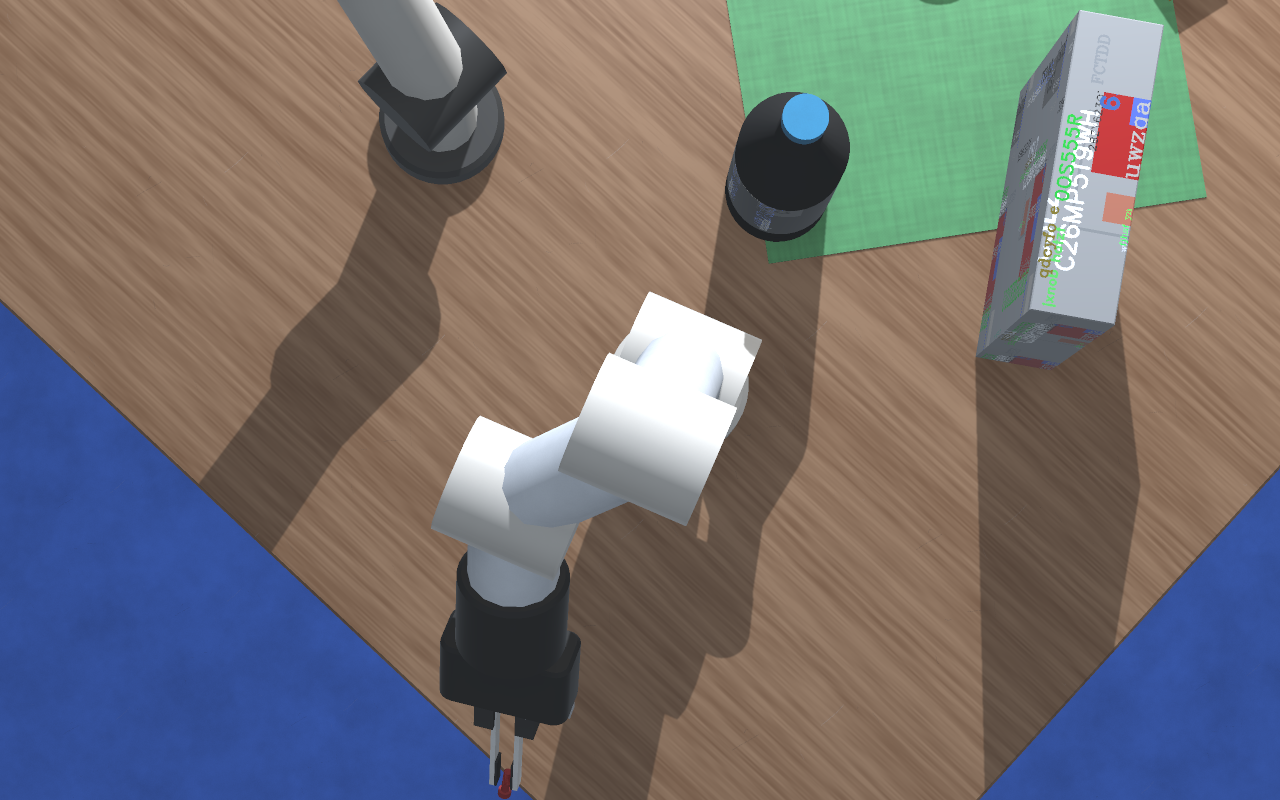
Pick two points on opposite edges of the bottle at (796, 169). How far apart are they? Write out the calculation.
Real span: about 7.3 cm
Endpoints: (735, 149), (837, 183)
Span in the image = sqrt((837 - 735)^2 + (183 - 149)^2) = 108 px
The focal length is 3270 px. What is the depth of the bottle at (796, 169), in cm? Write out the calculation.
Depth = focal length * real span / span in the image = 3270 * 7.3 / 108 = 221.0 cm
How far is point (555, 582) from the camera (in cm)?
210.3
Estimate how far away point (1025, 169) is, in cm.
227.4
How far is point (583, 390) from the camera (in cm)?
238.0
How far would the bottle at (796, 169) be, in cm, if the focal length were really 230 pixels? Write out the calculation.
Depth = focal length * real span / span in the image = 230 * 7.3 / 108 = 15.5 cm
